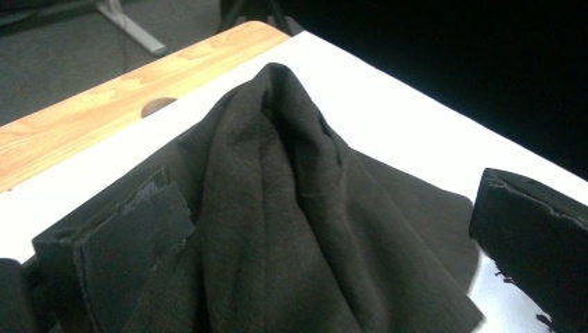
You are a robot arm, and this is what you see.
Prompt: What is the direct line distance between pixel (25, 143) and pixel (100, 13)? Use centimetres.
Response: Estimated: 156.7 centimetres.

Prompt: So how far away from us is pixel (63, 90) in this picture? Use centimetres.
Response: 114.0 centimetres, roughly.

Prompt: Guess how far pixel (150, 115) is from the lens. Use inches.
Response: Looks like 12.2 inches.

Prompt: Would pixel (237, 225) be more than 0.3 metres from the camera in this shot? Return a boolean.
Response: False

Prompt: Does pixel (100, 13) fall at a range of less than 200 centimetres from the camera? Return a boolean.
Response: True

